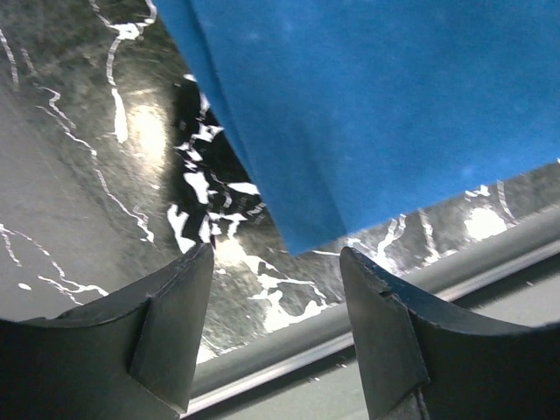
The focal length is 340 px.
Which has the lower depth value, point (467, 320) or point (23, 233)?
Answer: point (467, 320)
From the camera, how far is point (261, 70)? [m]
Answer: approx. 0.123 m
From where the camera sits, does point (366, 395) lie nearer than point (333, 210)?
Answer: yes
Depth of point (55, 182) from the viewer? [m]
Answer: approx. 0.135 m
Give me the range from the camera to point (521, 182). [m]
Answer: approx. 0.160 m
